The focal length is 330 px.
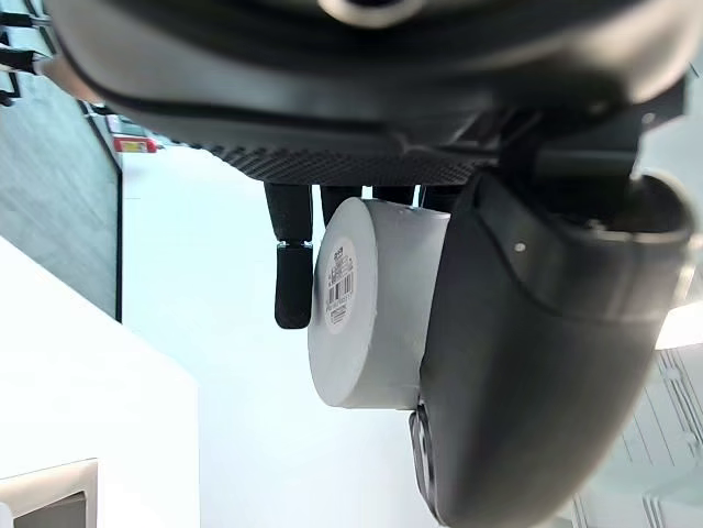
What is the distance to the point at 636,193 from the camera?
46 mm

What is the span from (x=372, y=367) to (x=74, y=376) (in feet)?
1.15

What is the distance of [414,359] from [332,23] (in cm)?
6.4

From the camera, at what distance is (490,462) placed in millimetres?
55

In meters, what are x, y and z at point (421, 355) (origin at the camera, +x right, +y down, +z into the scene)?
(0.012, 0.018, 0.077)

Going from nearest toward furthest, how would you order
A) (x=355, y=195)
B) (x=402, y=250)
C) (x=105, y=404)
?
(x=402, y=250) → (x=355, y=195) → (x=105, y=404)

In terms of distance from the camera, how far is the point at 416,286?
0.08 metres

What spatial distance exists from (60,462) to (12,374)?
0.326 feet

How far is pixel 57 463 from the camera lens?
0.828 feet

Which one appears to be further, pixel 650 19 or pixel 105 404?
pixel 105 404

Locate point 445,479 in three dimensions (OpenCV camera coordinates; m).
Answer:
(0.015, 0.038, 0.063)

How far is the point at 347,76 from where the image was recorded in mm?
41

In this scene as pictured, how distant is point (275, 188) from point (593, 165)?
10.1cm

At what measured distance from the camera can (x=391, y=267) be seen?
3.13 inches

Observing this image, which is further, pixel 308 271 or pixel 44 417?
pixel 44 417

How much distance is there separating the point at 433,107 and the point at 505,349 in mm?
35

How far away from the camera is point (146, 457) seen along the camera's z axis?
1.570 ft

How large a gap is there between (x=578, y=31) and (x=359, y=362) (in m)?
0.07

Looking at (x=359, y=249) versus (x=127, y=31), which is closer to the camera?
(x=127, y=31)

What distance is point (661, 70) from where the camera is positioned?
4.0 cm

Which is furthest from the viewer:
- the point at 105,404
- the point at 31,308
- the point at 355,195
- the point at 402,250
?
the point at 105,404

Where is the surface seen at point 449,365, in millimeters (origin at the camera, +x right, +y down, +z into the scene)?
(15, 16, 60)

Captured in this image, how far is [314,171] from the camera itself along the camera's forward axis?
82 millimetres
